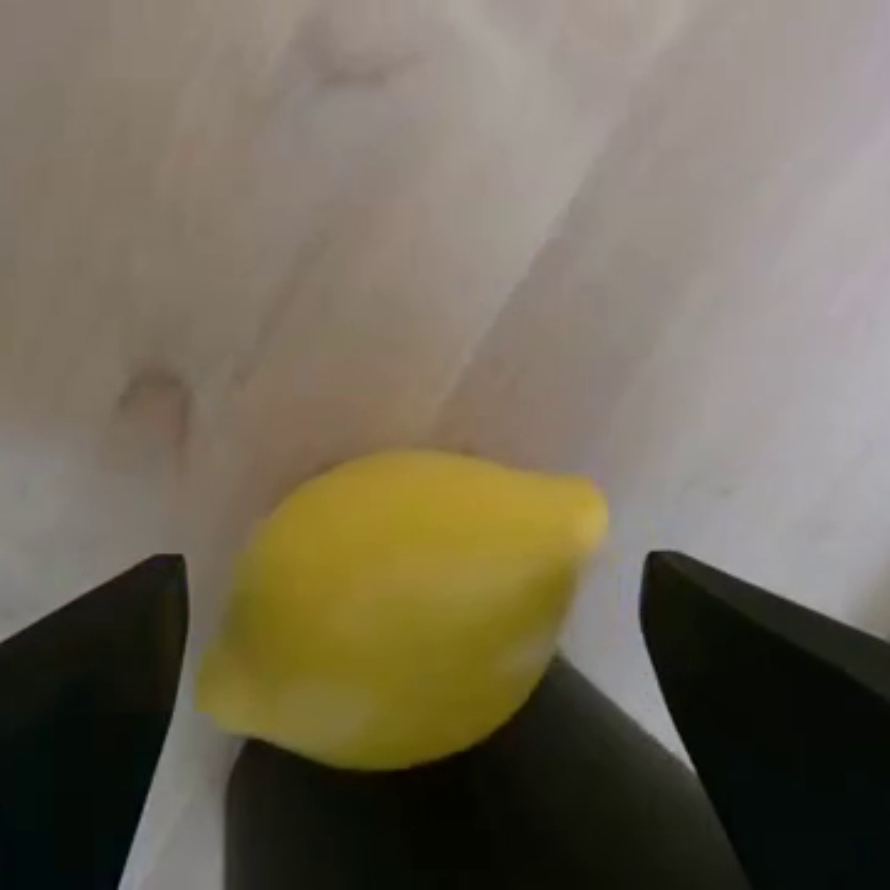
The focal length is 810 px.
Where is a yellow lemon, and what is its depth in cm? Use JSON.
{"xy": [406, 582], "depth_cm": 10.1}
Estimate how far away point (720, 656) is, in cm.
8.6
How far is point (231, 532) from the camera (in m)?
0.126
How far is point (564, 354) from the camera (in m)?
0.129
